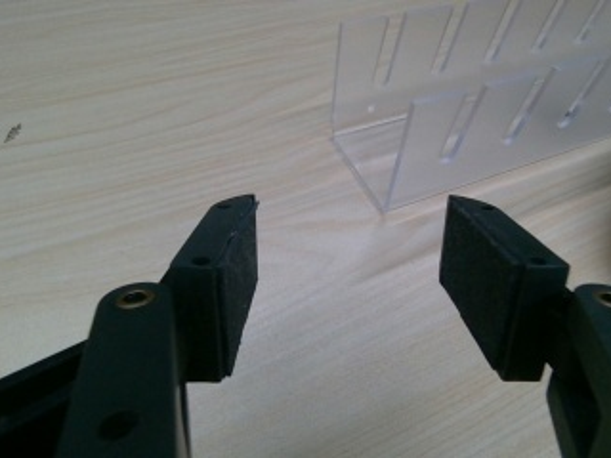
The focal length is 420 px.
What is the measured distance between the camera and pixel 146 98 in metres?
0.27

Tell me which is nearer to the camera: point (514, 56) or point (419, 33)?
point (419, 33)

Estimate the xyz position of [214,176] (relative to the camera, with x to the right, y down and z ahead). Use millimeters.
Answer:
(-49, -28, 226)

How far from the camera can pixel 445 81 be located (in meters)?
0.25

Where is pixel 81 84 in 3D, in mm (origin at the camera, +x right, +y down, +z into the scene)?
(-144, -93, 271)

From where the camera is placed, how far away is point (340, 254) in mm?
198

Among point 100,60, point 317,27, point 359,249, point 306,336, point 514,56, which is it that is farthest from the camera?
point 317,27

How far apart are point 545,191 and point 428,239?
80mm

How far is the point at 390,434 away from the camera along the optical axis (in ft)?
0.49

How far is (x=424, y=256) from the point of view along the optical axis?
198mm

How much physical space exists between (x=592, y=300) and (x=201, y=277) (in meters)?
0.07

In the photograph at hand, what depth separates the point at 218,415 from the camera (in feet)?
0.51

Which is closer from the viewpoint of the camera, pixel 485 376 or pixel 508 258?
pixel 508 258

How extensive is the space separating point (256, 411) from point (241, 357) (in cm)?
2.2

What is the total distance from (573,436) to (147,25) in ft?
1.16

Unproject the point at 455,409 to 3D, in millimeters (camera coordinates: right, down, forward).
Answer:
(58, 69, 156)

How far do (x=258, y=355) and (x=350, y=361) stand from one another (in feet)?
0.12

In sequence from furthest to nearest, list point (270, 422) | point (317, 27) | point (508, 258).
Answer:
1. point (317, 27)
2. point (270, 422)
3. point (508, 258)

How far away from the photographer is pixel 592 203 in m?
0.22

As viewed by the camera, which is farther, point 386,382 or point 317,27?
point 317,27

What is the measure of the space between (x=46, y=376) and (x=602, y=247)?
9.27 inches

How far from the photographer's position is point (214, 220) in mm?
97

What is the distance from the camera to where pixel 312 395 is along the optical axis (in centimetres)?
15.9
